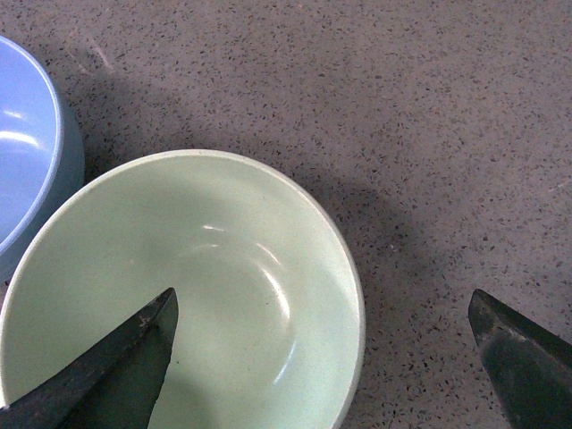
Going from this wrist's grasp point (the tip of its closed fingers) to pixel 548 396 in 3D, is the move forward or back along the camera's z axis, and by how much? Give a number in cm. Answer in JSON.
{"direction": "back", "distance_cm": 2.7}

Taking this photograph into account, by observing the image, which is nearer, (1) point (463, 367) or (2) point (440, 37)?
(1) point (463, 367)

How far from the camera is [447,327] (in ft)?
0.58

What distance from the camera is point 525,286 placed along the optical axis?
18.3 cm

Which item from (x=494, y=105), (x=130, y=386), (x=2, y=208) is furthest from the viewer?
(x=494, y=105)

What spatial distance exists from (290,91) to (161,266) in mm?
129

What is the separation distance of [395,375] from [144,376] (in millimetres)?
131

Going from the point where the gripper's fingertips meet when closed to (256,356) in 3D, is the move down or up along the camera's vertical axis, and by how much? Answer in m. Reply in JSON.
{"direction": "down", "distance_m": 0.045}

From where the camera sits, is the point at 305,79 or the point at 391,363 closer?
the point at 391,363

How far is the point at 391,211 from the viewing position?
0.20 meters

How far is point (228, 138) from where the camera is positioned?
21.1 centimetres

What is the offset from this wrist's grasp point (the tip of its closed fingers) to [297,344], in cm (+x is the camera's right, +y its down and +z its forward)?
(-0.3, 3.8, 7.1)

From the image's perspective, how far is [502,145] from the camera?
20.8 cm

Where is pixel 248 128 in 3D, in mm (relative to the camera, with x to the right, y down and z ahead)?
(-23, -54, 213)

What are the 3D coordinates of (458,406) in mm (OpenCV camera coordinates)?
(82, 89, 167)

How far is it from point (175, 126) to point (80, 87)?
7.0 cm

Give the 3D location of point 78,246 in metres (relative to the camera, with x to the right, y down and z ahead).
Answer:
(-0.085, 0.011, 0.144)

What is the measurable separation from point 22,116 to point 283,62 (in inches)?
6.19

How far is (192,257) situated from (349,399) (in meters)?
0.11

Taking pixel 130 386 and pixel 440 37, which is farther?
pixel 440 37

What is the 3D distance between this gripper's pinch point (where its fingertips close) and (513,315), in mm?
50

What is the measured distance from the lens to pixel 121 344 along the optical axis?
0.247 feet

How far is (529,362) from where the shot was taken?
0.08 meters

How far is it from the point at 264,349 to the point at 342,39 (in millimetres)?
197

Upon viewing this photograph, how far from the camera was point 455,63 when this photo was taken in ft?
0.74

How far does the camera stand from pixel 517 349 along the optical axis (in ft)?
0.27

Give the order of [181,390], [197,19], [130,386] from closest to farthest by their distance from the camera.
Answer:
1. [130,386]
2. [181,390]
3. [197,19]
